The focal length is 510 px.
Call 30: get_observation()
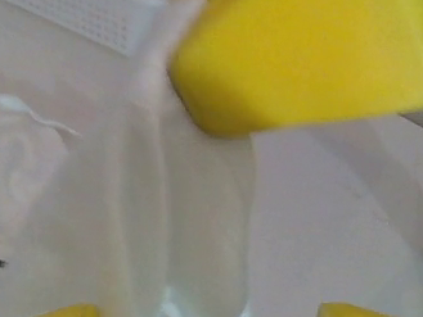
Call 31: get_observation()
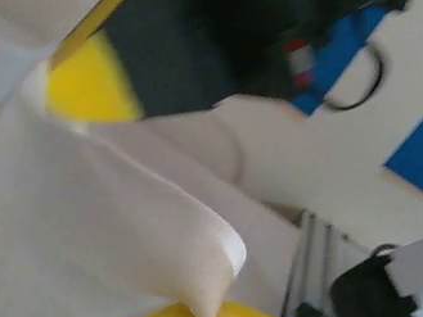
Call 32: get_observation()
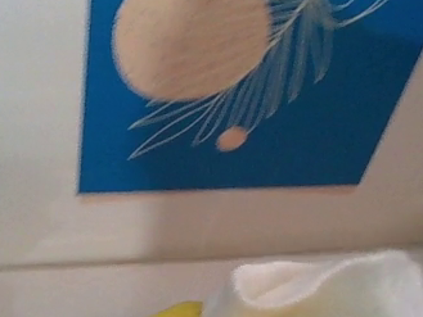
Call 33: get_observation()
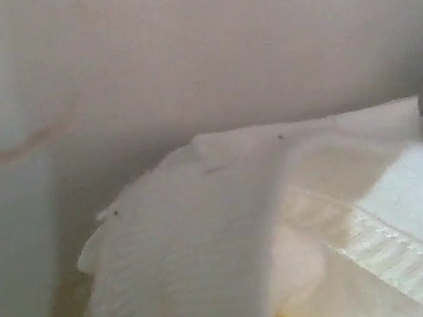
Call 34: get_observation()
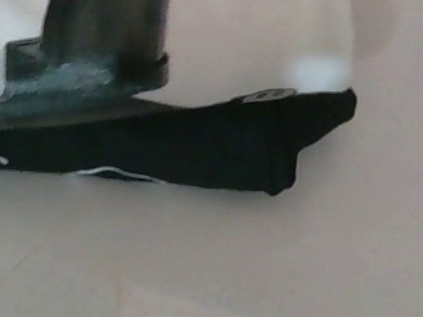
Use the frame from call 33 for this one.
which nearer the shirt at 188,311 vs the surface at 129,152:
The shirt at 188,311.
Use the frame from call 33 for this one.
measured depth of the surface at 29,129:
9.0 cm.
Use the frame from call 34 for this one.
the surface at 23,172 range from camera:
21.9 cm.
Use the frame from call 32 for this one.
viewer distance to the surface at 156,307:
67.9 cm.
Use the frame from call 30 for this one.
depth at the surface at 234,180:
8.4 cm.
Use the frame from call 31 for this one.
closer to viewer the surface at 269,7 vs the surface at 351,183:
The surface at 269,7.
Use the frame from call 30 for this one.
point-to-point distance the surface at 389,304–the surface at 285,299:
9.6 cm.
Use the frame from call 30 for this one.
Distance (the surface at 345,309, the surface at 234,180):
3.0 cm.
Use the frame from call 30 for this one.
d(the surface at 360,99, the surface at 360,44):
0.8 cm.
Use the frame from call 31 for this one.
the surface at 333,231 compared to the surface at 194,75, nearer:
The surface at 194,75.
